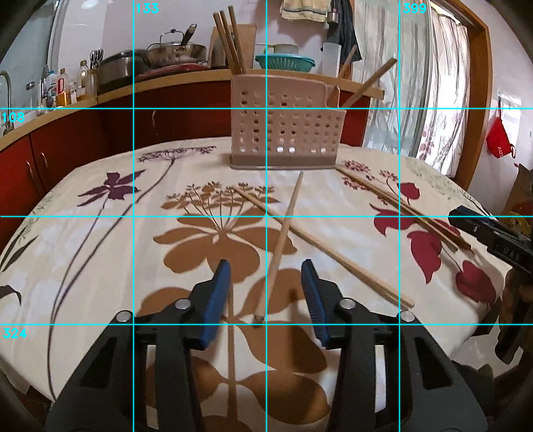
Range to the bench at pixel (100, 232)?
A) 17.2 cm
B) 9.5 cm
A
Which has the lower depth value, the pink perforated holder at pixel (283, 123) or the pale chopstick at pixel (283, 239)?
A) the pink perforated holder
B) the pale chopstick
B
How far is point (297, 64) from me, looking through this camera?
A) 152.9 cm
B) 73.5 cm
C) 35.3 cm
B
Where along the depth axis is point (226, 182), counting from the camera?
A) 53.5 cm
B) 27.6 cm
B
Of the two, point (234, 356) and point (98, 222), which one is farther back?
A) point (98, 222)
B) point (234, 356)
A
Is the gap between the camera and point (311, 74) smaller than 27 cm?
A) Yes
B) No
B
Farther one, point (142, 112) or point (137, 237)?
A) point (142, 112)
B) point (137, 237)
A
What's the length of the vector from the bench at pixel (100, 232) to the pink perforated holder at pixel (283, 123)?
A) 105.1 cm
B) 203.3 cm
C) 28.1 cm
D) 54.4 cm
C
